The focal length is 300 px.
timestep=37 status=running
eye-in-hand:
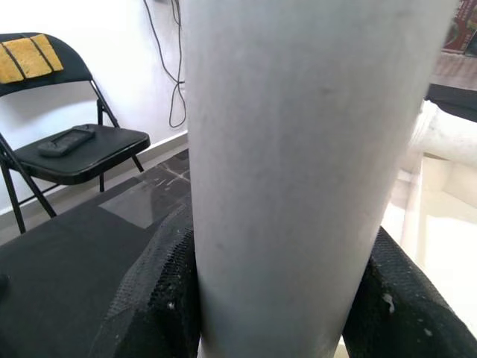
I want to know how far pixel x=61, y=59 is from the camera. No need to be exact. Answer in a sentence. Seen from the camera, pixel x=61, y=59 lies at a depth of 1036 mm.
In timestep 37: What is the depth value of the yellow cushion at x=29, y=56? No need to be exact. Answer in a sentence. The estimated depth of the yellow cushion at x=29, y=56 from the camera is 958 mm.
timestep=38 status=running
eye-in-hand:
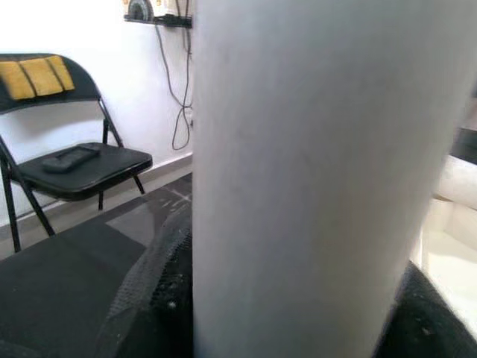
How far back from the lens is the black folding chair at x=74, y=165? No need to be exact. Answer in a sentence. The picture puts the black folding chair at x=74, y=165 at a depth of 987 mm.
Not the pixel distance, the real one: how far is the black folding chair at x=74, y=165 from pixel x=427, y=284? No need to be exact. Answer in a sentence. Measured in 3D, the distance from the black folding chair at x=74, y=165 to pixel x=427, y=284 is 1090 mm.
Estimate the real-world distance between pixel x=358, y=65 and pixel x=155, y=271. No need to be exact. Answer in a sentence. The actual distance between pixel x=358, y=65 and pixel x=155, y=271 is close to 52 mm.
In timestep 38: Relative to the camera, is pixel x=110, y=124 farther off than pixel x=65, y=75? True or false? True
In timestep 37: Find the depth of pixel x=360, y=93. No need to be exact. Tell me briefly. Pixel x=360, y=93 appears at a camera distance of 44 mm.
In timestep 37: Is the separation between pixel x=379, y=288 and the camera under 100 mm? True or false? True
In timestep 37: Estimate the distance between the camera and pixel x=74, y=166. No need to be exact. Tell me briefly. The camera is separated from pixel x=74, y=166 by 918 mm.
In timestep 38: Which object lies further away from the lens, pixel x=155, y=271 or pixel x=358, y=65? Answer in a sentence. Of pixel x=155, y=271 and pixel x=358, y=65, the more remote from the camera is pixel x=155, y=271.
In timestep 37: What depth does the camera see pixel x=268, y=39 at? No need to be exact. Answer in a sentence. The estimated depth of pixel x=268, y=39 from the camera is 42 mm.
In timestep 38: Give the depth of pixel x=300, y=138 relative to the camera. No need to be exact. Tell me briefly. From the lens, pixel x=300, y=138 is about 44 mm away.
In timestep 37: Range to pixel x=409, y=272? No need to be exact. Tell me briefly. By my estimate, pixel x=409, y=272 is 63 mm from the camera.
